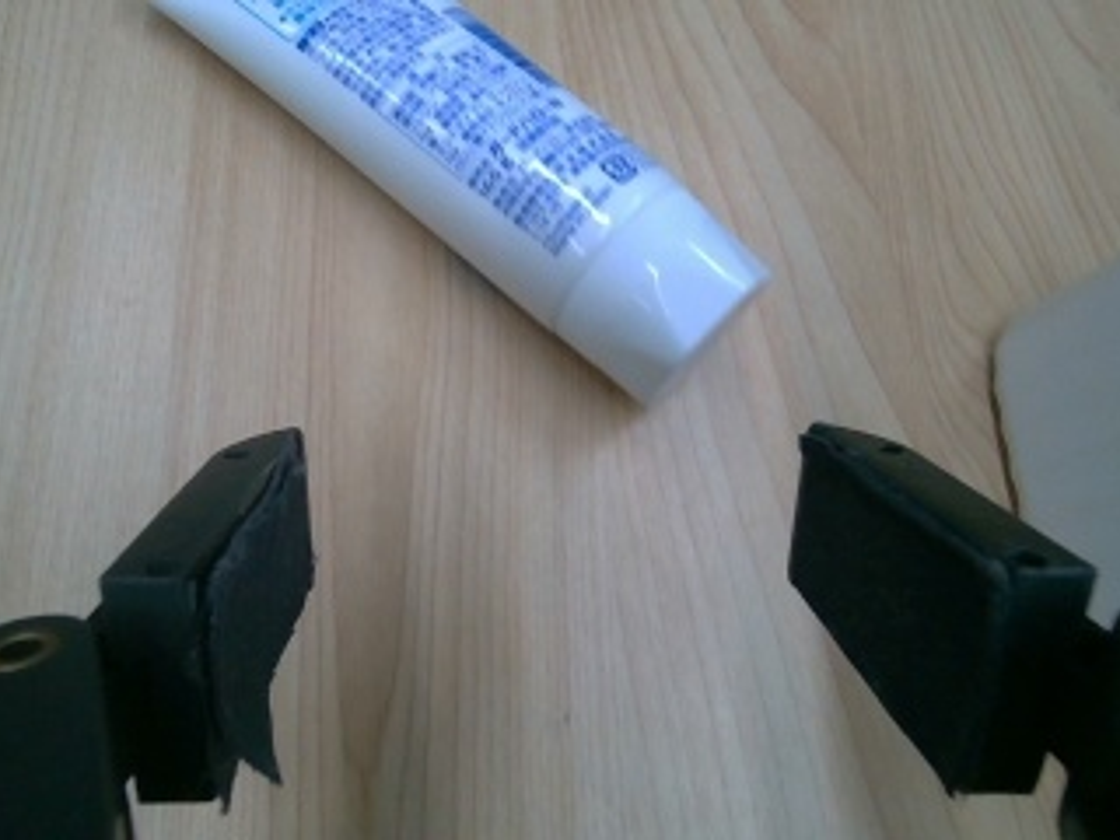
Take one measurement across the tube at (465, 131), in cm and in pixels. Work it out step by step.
Real size ≈ 3.9 cm
Opposite edges: (406, 204), (525, 58)
Apparent size = √((525 - 406)² + (204 - 58)²) = 188 px
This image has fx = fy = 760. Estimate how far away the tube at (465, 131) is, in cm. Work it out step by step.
Distance from the camera = focal length · real size / apparent size = 760 · 3.9 / 188 = 15.8 cm
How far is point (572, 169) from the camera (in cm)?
14.3
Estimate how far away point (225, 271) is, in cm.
16.4
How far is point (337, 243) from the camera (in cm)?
17.1
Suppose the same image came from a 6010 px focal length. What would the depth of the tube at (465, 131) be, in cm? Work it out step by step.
Distance from the camera = focal length · real size / apparent size = 6010 · 3.9 / 188 = 124.7 cm
